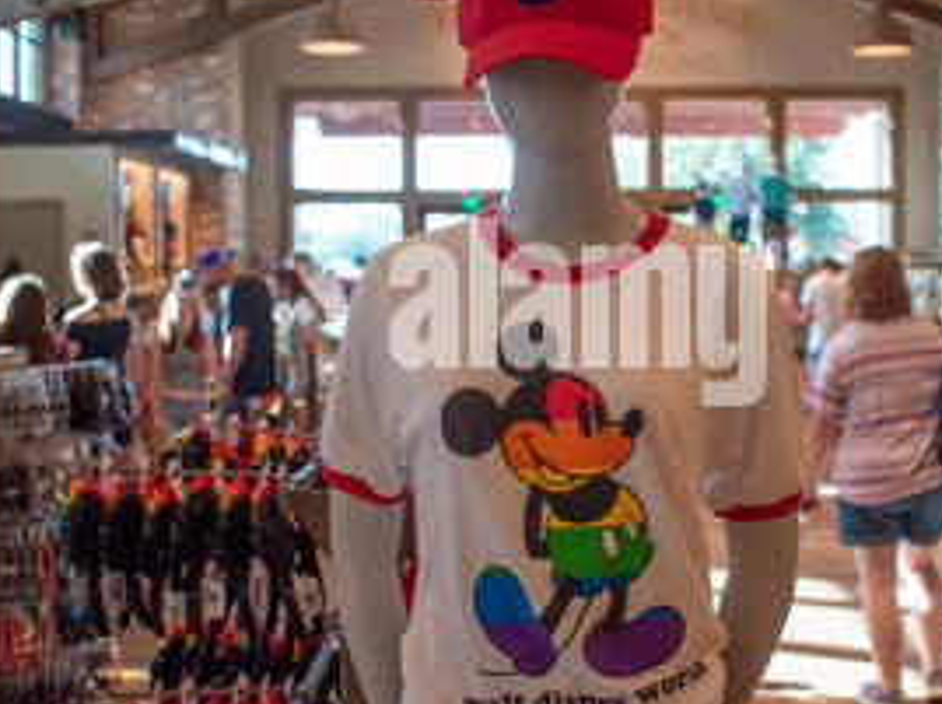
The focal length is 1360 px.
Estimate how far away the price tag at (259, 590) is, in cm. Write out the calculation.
Endpoints: (259, 560), (259, 629)
Physical size ~ 15.6 cm
Size in pixels = 629 - 560 = 69 px
Distance = focal length * physical size / size in pixels = 1360 * 15.6 / 69 = 307.5 cm
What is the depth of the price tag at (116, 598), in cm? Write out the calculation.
Endpoints: (112, 570), (121, 627)
Physical size ~ 13.2 cm
Size in pixels = sqrt((121 - 112)**2 + (627 - 570)**2) = 58 px
Distance = focal length * physical size / size in pixels = 1360 * 13.2 / 58 = 309.5 cm
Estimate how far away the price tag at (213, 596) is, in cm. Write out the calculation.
Endpoints: (211, 569), (211, 624)
Physical size ~ 11.5 cm
Size in pixels = 624 - 569 = 55 px
Distance = focal length * physical size / size in pixels = 1360 * 11.5 / 55 = 284.4 cm
